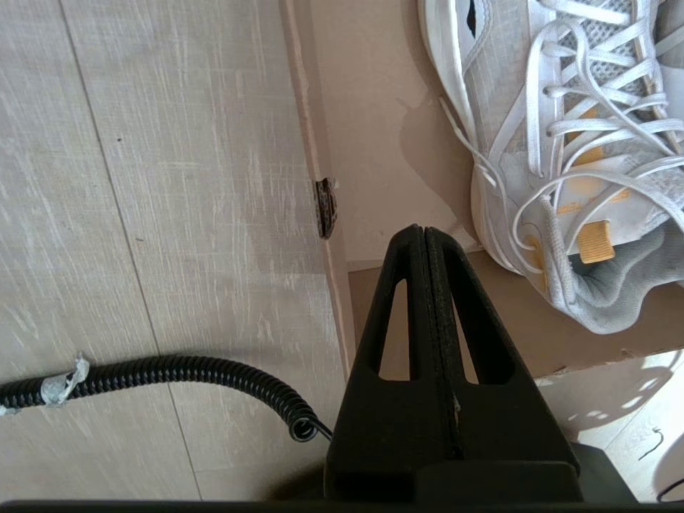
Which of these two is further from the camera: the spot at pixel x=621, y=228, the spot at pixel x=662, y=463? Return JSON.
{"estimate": "spot at pixel x=662, y=463"}
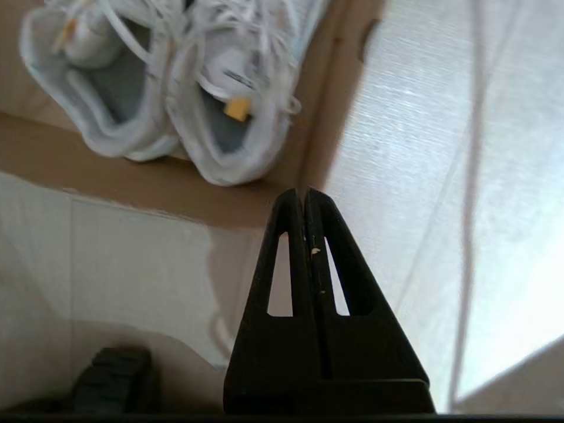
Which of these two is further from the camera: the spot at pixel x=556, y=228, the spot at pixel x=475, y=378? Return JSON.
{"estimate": "spot at pixel x=475, y=378"}
